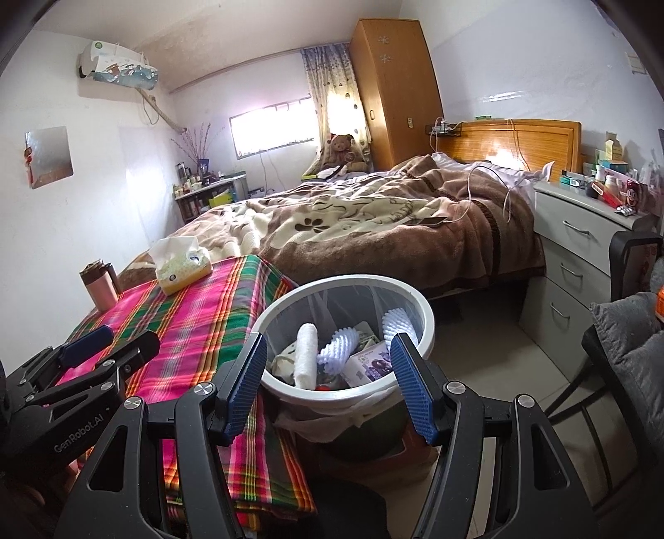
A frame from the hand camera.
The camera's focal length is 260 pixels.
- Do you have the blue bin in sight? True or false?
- false
- How far away from the viewer does pixel (277, 359) sit, in cm? Use a full sentence.
- The depth of pixel (277, 359) is 32.6 cm.
- Of pixel (388, 455) and the small printed carton at (371, 365), which sits deeper in the scene? Use a full sentence.
- Comparing the small printed carton at (371, 365) and pixel (388, 455), the more distant object is pixel (388, 455).
- Say which is more distant from the camera: pixel (480, 316) or pixel (231, 193). Use a full sentence.
- Of the pair pixel (480, 316) and pixel (231, 193), the one farther out is pixel (231, 193).
- Give a pixel on the rolled white towel-like wad, and its distance along the optical axis in cm.
- (306, 350), 29.7 cm
